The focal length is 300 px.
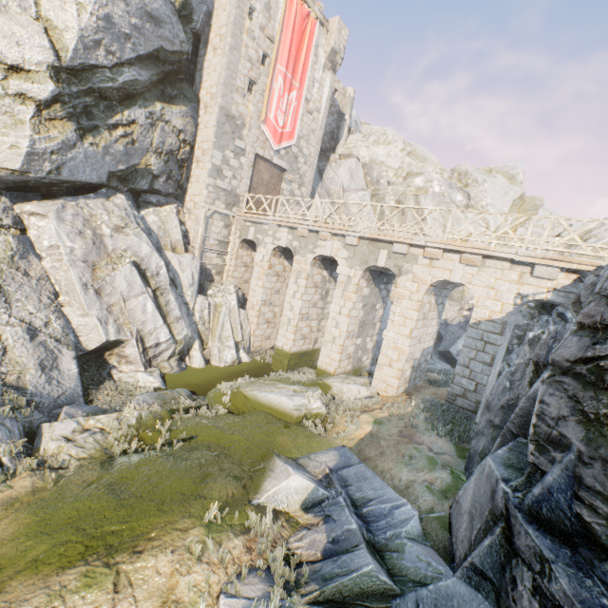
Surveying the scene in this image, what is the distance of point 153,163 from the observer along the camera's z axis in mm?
15812

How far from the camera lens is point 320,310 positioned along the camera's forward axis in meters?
17.8

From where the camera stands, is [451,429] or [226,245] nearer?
[451,429]

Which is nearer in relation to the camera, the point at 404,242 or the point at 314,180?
the point at 404,242

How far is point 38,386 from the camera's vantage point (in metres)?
9.99

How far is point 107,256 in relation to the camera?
13.3 meters

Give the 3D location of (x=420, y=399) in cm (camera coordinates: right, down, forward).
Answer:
(438, 359, 1144)

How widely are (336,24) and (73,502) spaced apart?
28.4m

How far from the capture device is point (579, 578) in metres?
3.17

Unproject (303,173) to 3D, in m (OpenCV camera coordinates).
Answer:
(-0.04, -9.87, 22.97)

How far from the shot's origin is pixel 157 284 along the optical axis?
47.2 ft

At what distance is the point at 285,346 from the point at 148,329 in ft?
22.4

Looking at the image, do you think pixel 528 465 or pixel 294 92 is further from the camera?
pixel 294 92

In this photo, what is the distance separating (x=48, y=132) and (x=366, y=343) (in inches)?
642

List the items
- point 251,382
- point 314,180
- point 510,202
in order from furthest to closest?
point 510,202 > point 314,180 > point 251,382

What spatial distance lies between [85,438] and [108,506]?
123 inches

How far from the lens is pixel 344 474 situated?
25.7 feet

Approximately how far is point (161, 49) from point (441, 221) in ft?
79.8

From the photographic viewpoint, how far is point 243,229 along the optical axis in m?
19.1

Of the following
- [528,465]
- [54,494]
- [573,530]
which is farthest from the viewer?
[54,494]

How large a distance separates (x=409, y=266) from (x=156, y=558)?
11.7 meters

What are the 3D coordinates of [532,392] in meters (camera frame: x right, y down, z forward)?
(4.28, 1.67, 5.70)

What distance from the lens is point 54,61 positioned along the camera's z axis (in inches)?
427
